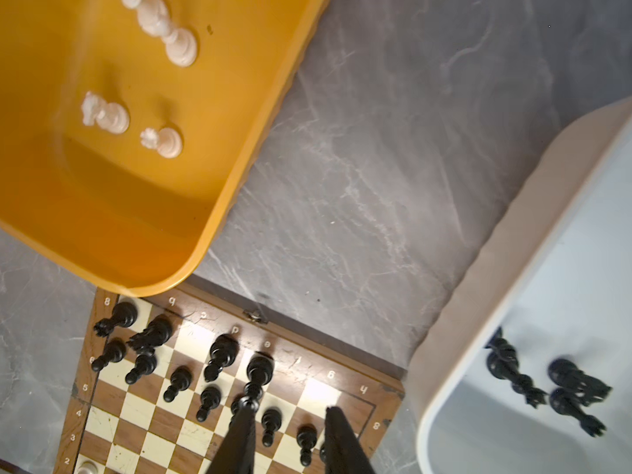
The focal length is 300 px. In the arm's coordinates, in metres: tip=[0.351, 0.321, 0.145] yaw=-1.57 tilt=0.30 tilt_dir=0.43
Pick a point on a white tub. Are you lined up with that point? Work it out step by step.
White tub: at (594, 270)
Spot straight below the gripper: (308, 291)
Offset right in the image ≈ 0.189 m
Offset up in the image ≈ 0.020 m
Image right, in the arm's axes = (cos(yaw), sin(yaw)) = (cos(-1.57), sin(-1.57)) = (0.001, -1.000)
Image up, in the arm's axes = (-sin(yaw), cos(yaw)) = (1.000, 0.001)
Move = offset right · image right + offset up · image up = 0.189 · (0.001, -1.000) + 0.020 · (1.000, 0.001) = (0.020, -0.189) m
Target = tip + move = (0.351, 0.321) + (0.020, -0.189) = (0.371, 0.132) m
Length of the move = √(0.020² + (-0.189)²) = 0.190 m
Lined up (within 0.02 m)? 0.190 ≥ 0.02, so no
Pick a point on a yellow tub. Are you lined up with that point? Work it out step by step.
Yellow tub: at (122, 212)
Spot straight below the gripper: (308, 291)
Offset right in the image ≈ -0.137 m
Offset up in the image ≈ 0.054 m
Image right, in the arm's axes = (cos(yaw), sin(yaw)) = (cos(-1.57), sin(-1.57)) = (0.001, -1.000)
Image up, in the arm's axes = (-sin(yaw), cos(yaw)) = (1.000, 0.001)
Move = offset right · image right + offset up · image up = -0.137 · (0.001, -1.000) + 0.054 · (1.000, 0.001) = (0.054, 0.137) m
Target = tip + move = (0.351, 0.321) + (0.054, 0.137) = (0.405, 0.458) m
Length of the move = √(0.054² + 0.137²) = 0.147 m
Lined up (within 0.02 m)? 0.147 ≥ 0.02, so no
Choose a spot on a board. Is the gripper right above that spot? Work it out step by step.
Board: at (143, 440)
Spot straight below the gripper: (308, 291)
Offset right in the image ≈ -0.135 m
Offset up in the image ≈ -0.121 m
Image right, in the arm's axes = (cos(yaw), sin(yaw)) = (cos(-1.57), sin(-1.57)) = (0.001, -1.000)
Image up, in the arm's axes = (-sin(yaw), cos(yaw)) = (1.000, 0.001)
Move = offset right · image right + offset up · image up = -0.135 · (0.001, -1.000) + (-0.121) · (1.000, 0.001) = (-0.121, 0.135) m
Target = tip + move = (0.351, 0.321) + (-0.121, 0.135) = (0.230, 0.456) m
Length of the move = √((-0.121)² + 0.135²) = 0.181 m
Lined up (within 0.02 m)? 0.181 ≥ 0.02, so no
